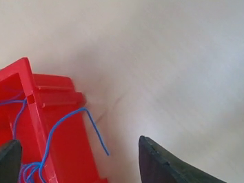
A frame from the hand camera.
Is the glossy red plastic bin at (77, 163) less than 150 mm away from the gripper tips or not? Return a boolean. true
